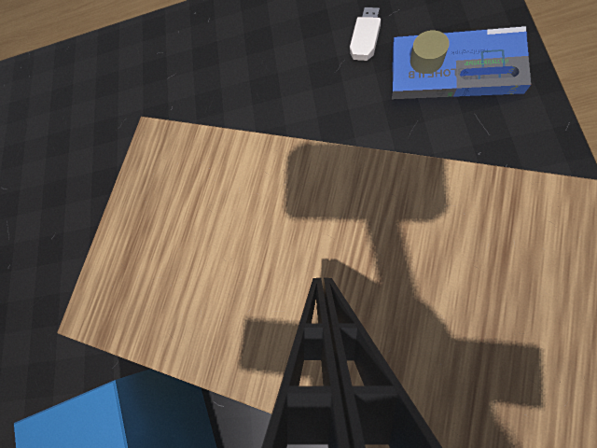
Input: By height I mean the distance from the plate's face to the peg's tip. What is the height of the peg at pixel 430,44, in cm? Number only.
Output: 1.5
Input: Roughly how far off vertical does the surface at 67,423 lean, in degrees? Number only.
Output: 90
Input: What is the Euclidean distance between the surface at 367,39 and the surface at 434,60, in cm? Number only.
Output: 5.8
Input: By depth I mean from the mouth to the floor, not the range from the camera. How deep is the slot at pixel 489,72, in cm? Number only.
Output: 0.7
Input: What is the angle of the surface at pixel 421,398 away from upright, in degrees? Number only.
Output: 90
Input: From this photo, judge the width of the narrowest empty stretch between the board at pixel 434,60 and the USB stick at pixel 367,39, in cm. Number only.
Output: 1.3
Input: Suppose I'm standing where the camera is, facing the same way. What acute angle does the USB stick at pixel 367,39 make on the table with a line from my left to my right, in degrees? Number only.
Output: 76
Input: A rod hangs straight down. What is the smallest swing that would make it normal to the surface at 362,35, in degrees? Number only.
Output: 0
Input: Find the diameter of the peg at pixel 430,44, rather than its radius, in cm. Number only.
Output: 2.3
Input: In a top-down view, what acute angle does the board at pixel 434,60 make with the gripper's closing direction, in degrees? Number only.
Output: 5
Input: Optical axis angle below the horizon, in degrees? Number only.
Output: 72
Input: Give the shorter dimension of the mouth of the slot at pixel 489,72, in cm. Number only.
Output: 0.9
